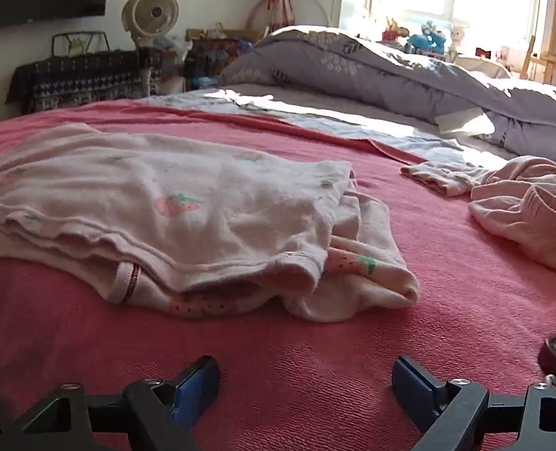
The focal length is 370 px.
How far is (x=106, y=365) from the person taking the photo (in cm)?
15.6

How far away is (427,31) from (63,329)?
130.55 inches

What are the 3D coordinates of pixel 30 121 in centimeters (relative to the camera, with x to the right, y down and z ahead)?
(-47.0, -21.3, 57.7)

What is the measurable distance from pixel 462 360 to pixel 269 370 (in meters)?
0.090

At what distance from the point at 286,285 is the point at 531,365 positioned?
135 millimetres

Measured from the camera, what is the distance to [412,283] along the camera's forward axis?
0.589 ft

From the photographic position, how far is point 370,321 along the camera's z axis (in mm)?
174

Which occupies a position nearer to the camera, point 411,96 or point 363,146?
point 363,146

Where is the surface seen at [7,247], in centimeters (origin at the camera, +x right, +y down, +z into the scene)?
(-20.0, 0.8, 22.3)

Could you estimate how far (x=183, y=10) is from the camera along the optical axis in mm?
2121

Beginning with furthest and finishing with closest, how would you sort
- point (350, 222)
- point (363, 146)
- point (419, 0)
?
point (419, 0), point (363, 146), point (350, 222)

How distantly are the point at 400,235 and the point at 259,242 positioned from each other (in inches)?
5.23

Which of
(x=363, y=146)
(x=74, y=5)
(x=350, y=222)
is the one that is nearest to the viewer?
(x=350, y=222)

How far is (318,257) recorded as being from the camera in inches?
7.05

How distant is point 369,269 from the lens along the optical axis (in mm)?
185

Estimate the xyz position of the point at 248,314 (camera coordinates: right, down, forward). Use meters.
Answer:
(-0.015, 0.043, 0.178)

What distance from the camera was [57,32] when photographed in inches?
57.05

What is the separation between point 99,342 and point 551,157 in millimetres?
1022

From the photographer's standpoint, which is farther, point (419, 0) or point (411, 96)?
point (419, 0)

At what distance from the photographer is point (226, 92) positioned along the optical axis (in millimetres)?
1025

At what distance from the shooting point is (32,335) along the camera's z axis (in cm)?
17.0

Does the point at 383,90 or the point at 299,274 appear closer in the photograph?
the point at 299,274

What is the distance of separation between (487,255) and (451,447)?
0.255 m
